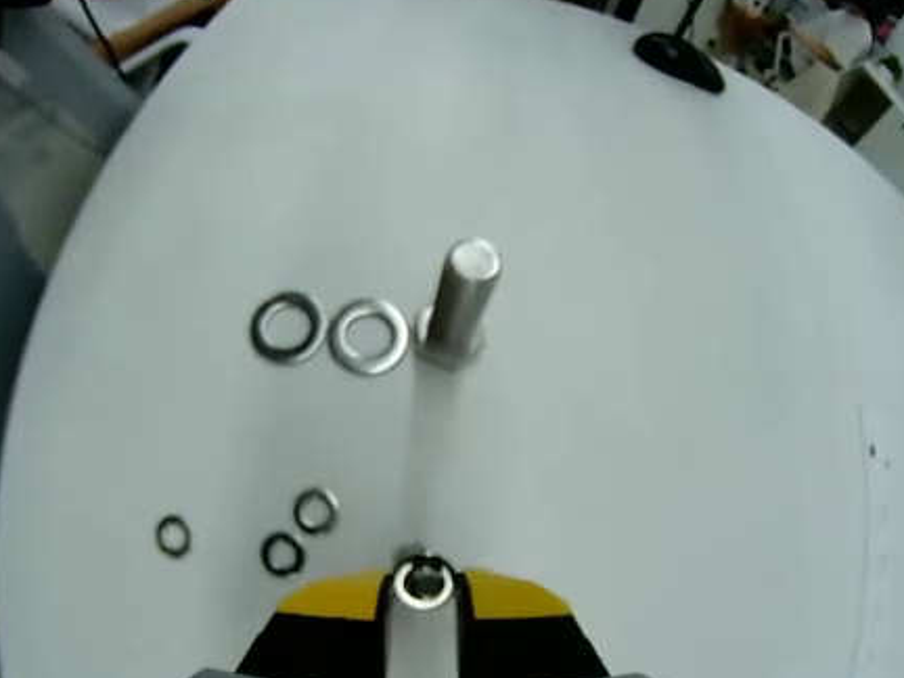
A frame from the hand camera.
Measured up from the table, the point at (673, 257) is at 0.000 m.
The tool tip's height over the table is 0.044 m.
